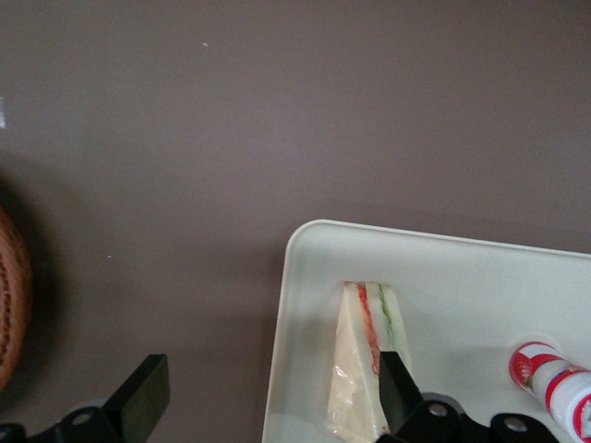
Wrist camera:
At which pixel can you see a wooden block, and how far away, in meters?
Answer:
Not found.
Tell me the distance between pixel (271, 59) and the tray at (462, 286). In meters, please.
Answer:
0.280m.
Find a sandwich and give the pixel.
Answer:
(360, 370)
